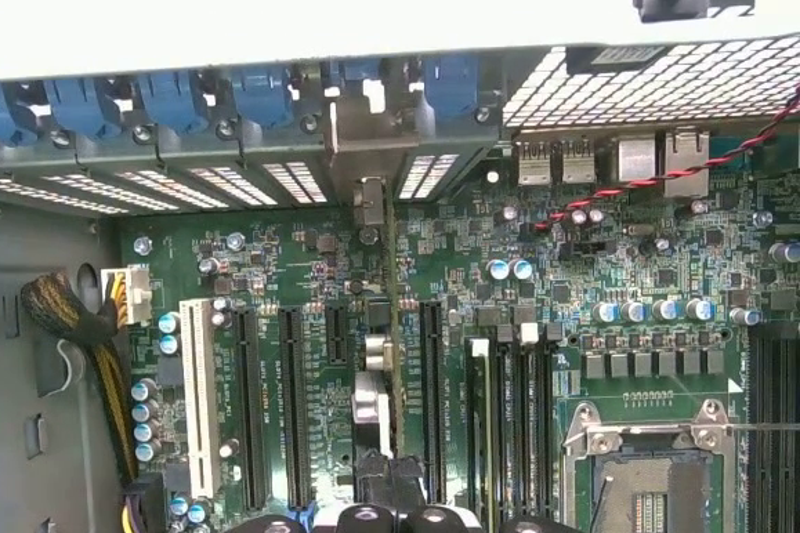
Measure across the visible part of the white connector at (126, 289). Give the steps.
True span ≈ 2.2 cm
Endpoints: (126, 268), (126, 322)
Span in the image = 322 - 268 = 54 px
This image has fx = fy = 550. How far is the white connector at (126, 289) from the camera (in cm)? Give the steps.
Distance from the camera = focal length · true span / span in the image = 550 · 2.2 / 54 = 22.4 cm
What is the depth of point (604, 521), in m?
0.243
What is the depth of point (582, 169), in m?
0.221
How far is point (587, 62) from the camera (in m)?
0.106
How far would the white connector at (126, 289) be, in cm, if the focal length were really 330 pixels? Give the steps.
Distance from the camera = focal length · true span / span in the image = 330 · 2.2 / 54 = 13.4 cm
